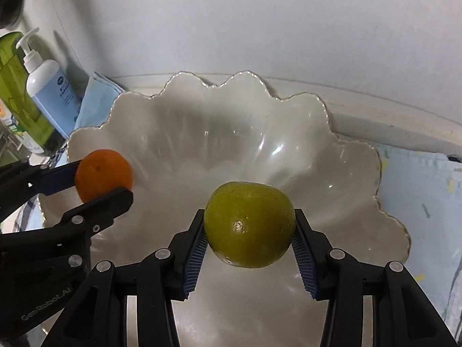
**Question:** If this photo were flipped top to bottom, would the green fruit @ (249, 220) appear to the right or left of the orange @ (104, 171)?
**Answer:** right

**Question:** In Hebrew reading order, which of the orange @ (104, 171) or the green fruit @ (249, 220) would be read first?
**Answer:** the green fruit

